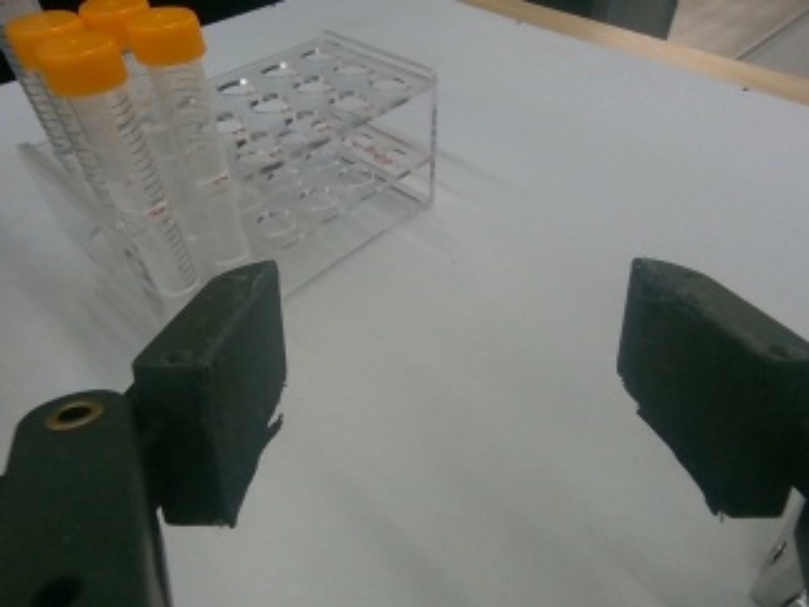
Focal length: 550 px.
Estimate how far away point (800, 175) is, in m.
0.315
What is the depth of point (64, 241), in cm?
28.1
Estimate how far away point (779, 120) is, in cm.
36.0
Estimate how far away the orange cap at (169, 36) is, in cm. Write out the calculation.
Physical size ≈ 1.9 cm
Endpoints: (130, 36), (200, 36)
Apparent size = 200 - 130 = 70 px
Depth = focal length · physical size / apparent size = 550 · 1.9 / 70 = 14.9 cm
